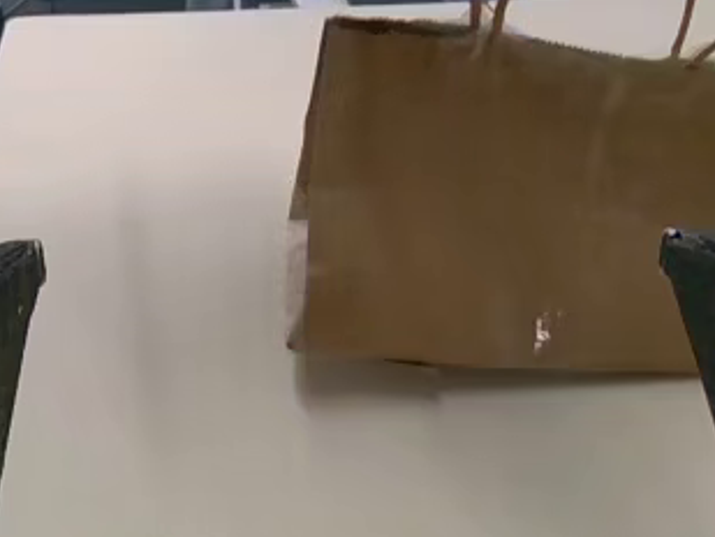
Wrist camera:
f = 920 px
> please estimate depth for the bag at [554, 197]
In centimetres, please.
Depth: 34.6 cm.
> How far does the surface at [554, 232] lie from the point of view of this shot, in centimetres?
I'd say 35.0 cm.
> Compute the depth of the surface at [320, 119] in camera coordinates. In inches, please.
12.6 in or so.
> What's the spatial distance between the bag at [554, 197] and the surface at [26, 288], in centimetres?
Somewhere around 27.6 cm.
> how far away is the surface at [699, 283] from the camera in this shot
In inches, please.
The camera is 3.9 in from the surface at [699, 283].
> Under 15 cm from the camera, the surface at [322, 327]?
No.
